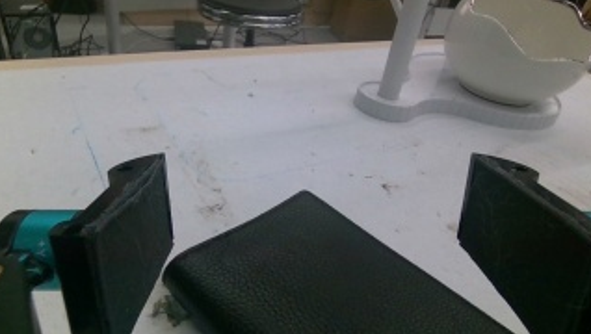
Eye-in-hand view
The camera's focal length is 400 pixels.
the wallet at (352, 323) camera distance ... 16 centimetres
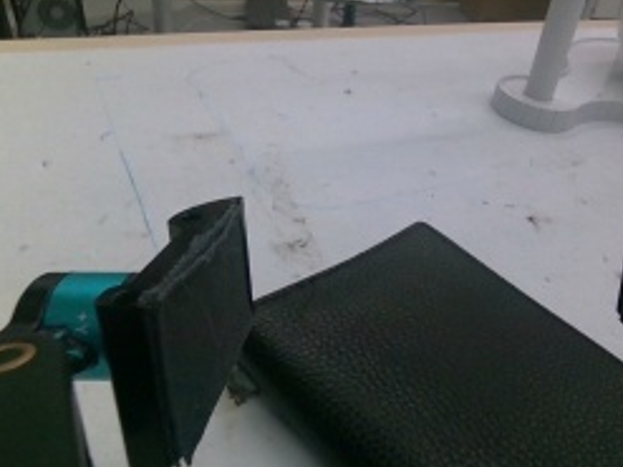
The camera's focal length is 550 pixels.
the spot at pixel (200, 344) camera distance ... 8 centimetres
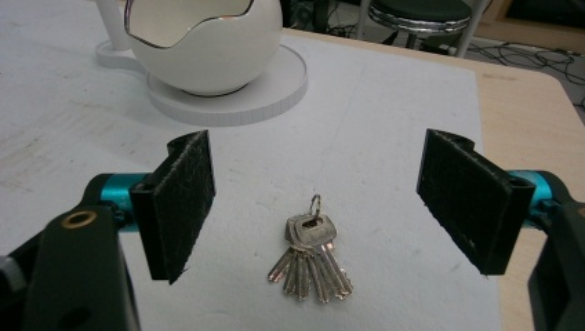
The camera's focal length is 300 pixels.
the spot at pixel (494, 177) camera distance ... 8 centimetres
